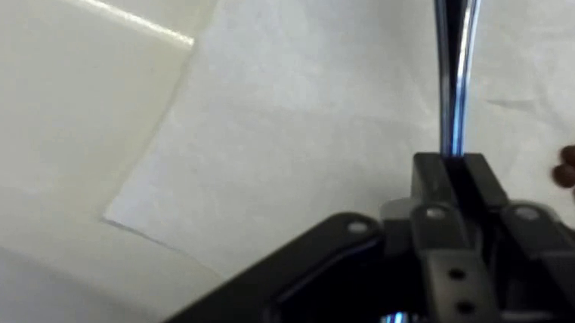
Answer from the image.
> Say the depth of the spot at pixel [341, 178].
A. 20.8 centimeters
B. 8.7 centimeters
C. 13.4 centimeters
A. 20.8 centimeters
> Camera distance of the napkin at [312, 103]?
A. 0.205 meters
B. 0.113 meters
A. 0.205 meters
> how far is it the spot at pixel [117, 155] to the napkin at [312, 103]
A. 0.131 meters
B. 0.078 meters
B. 0.078 meters
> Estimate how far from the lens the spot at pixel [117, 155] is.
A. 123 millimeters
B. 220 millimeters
B. 220 millimeters
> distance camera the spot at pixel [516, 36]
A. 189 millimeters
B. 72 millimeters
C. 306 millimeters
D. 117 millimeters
A. 189 millimeters
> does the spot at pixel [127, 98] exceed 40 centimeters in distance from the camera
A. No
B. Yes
A. No
